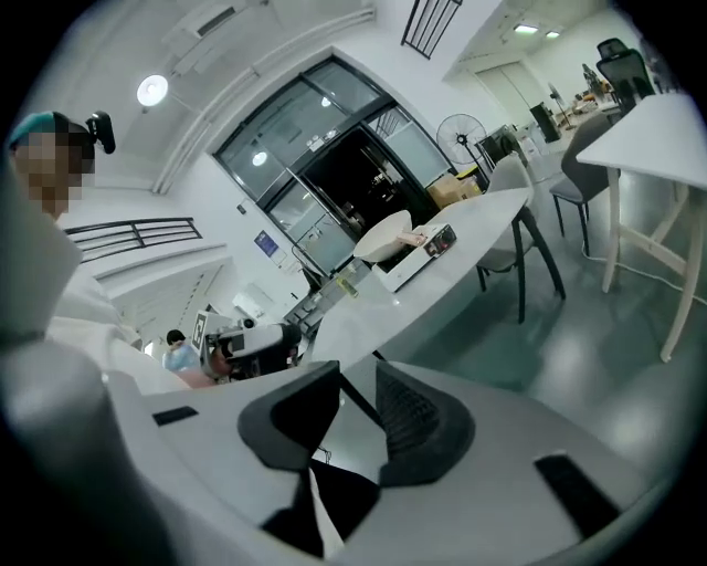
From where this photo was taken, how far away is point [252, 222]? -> 2.77 m
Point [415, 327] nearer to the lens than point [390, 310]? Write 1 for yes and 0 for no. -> 0
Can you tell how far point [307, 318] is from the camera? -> 3.31 m
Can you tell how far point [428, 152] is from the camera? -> 2.75 m
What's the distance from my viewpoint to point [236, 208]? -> 2.63 m
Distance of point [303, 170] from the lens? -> 2.77 m
